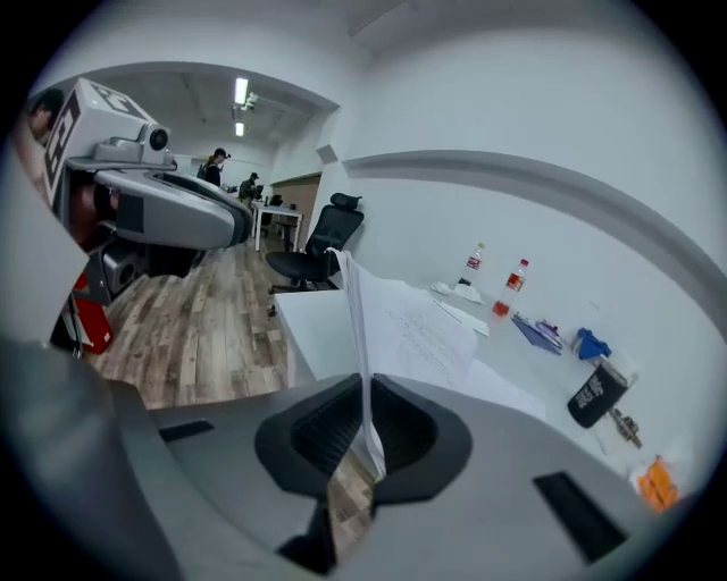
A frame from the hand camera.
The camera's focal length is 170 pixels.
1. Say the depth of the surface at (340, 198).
163.3 centimetres from the camera.
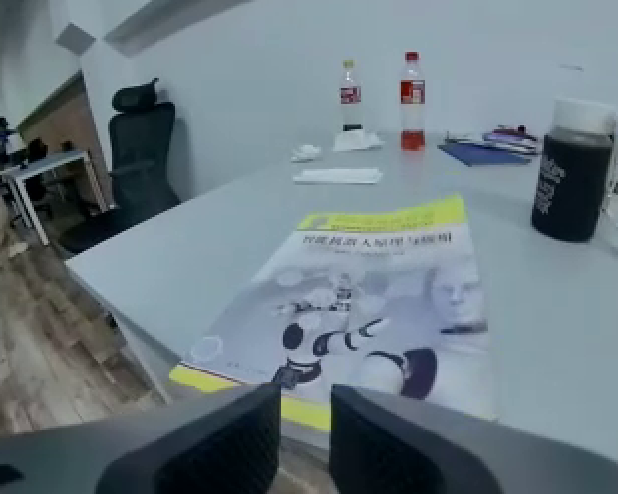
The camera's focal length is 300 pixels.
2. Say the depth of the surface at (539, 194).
32.9 centimetres from the camera.
